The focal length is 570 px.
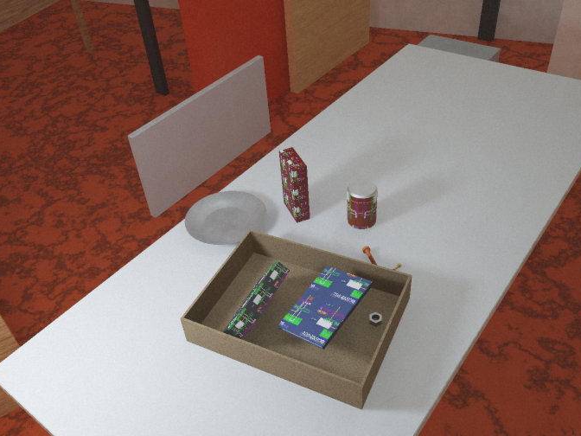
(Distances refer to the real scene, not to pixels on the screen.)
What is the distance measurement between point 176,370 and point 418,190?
805 mm

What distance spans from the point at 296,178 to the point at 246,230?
0.645ft

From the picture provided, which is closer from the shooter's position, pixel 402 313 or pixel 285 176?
pixel 402 313

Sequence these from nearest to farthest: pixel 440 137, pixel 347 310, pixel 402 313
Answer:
pixel 347 310
pixel 402 313
pixel 440 137

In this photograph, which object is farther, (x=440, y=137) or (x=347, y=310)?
(x=440, y=137)

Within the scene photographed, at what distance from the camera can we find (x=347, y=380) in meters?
1.038

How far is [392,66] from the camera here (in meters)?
2.133

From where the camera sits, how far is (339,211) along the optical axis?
151.7 centimetres

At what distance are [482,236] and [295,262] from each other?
0.464m

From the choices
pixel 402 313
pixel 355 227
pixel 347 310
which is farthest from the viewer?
pixel 355 227

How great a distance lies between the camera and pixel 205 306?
4.104ft

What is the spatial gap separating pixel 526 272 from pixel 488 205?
80.8 centimetres

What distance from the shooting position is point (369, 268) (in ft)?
4.144

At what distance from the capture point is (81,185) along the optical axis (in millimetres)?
2799

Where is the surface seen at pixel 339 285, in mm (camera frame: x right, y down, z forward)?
(103, 141, 1199)

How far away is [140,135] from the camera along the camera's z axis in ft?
7.592

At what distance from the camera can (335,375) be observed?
3.434 ft

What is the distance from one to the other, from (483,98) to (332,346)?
1.129 m

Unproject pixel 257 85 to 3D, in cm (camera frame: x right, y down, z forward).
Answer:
(-16.6, -65.8, 281.5)

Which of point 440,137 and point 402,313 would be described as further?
point 440,137

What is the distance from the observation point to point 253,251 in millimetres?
1411

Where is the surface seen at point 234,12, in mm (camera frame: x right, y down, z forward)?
(-276, -1015, 2801)

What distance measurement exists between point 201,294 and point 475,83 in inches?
51.00
